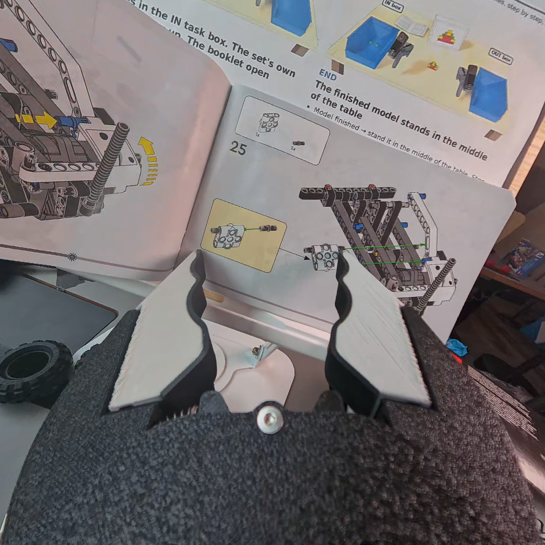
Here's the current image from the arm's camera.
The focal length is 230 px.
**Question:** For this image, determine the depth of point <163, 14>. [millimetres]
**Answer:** approx. 132 millimetres

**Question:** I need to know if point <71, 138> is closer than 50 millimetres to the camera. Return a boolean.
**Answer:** false

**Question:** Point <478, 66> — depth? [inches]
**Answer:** approx. 5.5 inches

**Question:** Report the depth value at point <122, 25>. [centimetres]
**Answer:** approx. 10.2 centimetres

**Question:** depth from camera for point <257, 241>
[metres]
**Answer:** approx. 0.147 metres

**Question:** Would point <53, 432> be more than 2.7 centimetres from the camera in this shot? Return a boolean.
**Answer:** true

